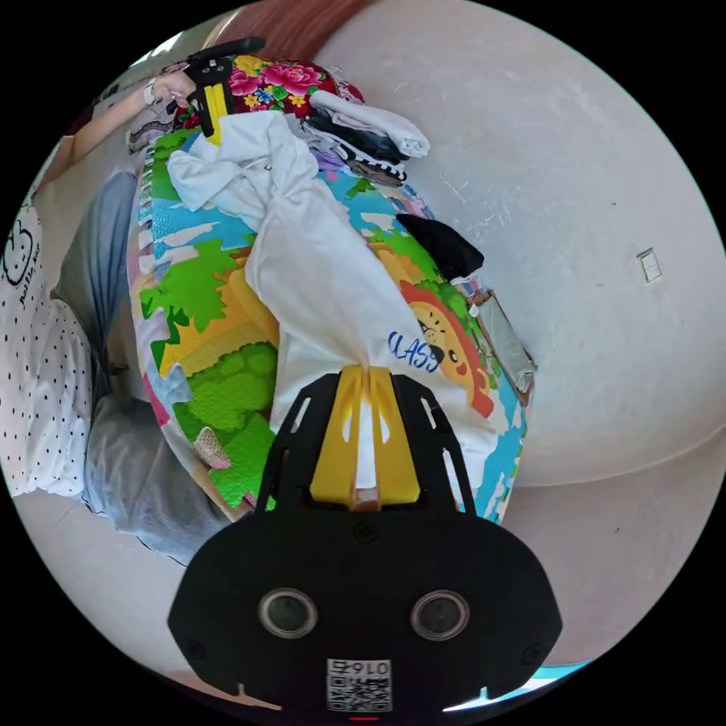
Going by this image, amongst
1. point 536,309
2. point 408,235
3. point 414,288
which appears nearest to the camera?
point 414,288

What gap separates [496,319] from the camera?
0.716 m

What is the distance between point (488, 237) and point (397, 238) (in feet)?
1.566

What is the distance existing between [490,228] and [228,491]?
106.7cm

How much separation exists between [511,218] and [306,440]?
0.986m

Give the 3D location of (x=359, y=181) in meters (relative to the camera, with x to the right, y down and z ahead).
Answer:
(-0.022, -0.631, 0.561)

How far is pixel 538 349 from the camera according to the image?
78.5cm

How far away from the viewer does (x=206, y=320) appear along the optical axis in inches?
8.47

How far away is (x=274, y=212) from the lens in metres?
0.269

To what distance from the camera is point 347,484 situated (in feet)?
0.202

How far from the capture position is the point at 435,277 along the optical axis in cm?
56.1

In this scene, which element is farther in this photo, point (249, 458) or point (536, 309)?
point (536, 309)

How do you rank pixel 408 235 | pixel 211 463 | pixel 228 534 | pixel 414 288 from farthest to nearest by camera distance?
1. pixel 408 235
2. pixel 414 288
3. pixel 211 463
4. pixel 228 534

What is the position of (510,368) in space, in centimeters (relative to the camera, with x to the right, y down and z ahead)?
(50.4, 0.1, 65.2)

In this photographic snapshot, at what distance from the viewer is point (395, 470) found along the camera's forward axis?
6.5 centimetres

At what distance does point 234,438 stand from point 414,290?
45.3 centimetres

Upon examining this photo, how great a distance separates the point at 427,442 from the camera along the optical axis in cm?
7.4

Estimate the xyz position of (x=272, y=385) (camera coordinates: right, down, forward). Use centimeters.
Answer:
(-11.1, 2.0, 24.0)

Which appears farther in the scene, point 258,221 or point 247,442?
point 258,221

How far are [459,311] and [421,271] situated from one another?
16.0 centimetres

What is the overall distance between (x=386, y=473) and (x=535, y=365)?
3.347 feet

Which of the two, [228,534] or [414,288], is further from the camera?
[414,288]

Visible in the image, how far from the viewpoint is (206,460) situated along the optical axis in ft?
0.590
